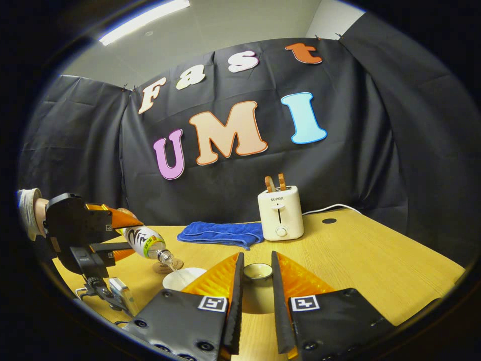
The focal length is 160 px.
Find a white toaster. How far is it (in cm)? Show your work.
Position in the image: (280, 212)
Opposite edges: (260, 216), (300, 210)
Apparent size = √((300 − 260)² + (216 − 210)²) = 40 px
Real size ≈ 12.4 cm
Depth = focal length × real size ÷ apparent size = 160 × 12.4 ÷ 40 = 49.6 cm
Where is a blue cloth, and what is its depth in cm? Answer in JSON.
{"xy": [219, 233], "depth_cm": 53.0}
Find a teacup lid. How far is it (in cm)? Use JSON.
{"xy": [257, 272], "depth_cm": 11.4}
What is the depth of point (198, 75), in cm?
83.2
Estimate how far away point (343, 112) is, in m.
0.62
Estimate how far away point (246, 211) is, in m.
0.82
